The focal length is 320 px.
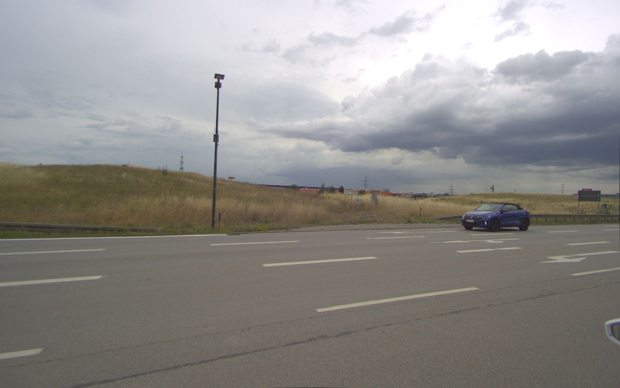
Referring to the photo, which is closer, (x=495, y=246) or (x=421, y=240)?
(x=495, y=246)

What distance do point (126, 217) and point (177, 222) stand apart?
8.10ft

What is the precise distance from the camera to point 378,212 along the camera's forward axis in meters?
24.2

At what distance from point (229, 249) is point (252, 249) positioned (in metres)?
0.60

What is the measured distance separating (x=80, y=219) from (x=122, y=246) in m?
8.40

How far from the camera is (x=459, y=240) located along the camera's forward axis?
11789 millimetres

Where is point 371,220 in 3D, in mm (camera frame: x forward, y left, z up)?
(20717, -3876, -1502)

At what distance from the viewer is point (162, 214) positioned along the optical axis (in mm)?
17418

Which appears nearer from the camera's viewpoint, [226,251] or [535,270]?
[535,270]

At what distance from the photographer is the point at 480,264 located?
742 cm

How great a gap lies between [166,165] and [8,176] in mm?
23144

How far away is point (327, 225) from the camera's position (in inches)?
655

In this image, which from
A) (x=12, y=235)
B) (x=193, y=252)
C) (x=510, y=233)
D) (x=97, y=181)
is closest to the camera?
(x=193, y=252)

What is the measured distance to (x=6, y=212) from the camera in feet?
51.0

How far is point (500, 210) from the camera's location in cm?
1757

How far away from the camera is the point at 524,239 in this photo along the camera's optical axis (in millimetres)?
12354

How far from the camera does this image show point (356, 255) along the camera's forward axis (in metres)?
8.15

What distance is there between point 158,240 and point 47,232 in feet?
16.0

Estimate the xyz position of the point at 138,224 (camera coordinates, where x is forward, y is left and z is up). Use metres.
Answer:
(15.42, 8.44, -1.30)

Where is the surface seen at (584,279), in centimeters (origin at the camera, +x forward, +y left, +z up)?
(617, -529, -155)

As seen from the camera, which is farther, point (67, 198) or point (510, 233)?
point (67, 198)

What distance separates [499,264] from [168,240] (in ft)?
32.1

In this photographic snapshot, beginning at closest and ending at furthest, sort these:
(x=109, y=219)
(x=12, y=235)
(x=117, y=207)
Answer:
1. (x=12, y=235)
2. (x=109, y=219)
3. (x=117, y=207)
